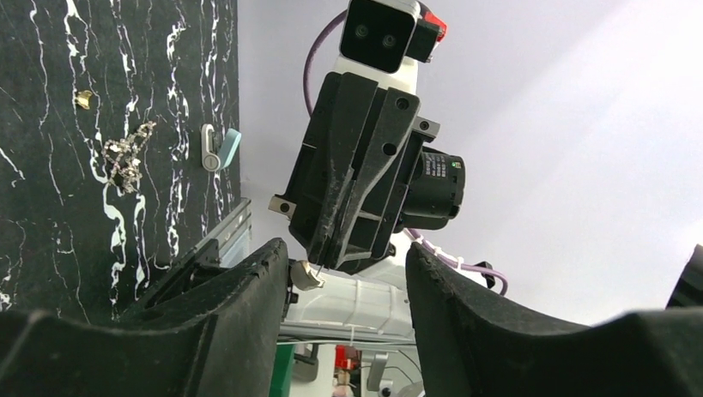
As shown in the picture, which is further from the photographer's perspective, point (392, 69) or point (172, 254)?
point (172, 254)

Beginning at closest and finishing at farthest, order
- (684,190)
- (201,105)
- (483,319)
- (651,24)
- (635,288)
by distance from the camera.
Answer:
(483,319) < (201,105) < (651,24) < (684,190) < (635,288)

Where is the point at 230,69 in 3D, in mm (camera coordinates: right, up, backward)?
(-203, 217, -623)

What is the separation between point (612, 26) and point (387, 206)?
0.676 m

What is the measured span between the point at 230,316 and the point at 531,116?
742 mm

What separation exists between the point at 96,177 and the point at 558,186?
75.7cm

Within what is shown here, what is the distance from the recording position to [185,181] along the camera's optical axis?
1.597 ft

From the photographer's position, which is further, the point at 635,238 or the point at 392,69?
the point at 635,238

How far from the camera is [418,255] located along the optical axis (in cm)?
12.2

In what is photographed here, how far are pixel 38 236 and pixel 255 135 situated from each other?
1.621ft

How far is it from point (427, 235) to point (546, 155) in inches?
10.89

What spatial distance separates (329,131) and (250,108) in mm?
556

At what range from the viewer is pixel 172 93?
434 millimetres

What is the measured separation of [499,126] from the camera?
706mm

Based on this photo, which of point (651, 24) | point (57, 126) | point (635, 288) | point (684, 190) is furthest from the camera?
point (635, 288)

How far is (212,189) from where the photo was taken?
0.582 meters

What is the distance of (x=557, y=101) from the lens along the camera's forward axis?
0.689m

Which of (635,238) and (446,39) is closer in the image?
(446,39)

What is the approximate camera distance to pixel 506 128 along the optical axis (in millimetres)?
706

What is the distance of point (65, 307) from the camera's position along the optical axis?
11.37 inches

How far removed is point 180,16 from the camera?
0.441m

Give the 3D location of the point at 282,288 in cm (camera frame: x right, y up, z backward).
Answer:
(-2.5, -3.3, -13.6)

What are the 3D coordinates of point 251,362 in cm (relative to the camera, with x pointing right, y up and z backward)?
(-2.5, -4.2, -9.3)
